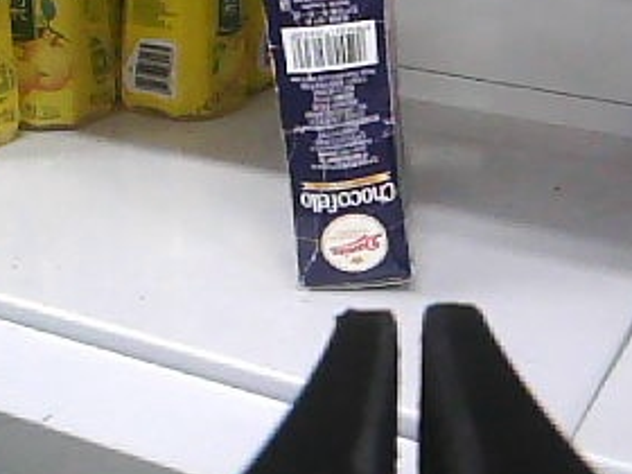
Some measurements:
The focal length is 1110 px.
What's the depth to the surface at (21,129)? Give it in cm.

around 56.6 cm

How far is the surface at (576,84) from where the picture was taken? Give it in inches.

around 24.6 in

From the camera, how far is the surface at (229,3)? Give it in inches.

around 23.5 in

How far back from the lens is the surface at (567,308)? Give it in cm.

around 39.5 cm

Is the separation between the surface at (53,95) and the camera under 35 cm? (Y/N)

N

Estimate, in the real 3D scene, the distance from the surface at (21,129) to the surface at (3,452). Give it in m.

around 0.353 m

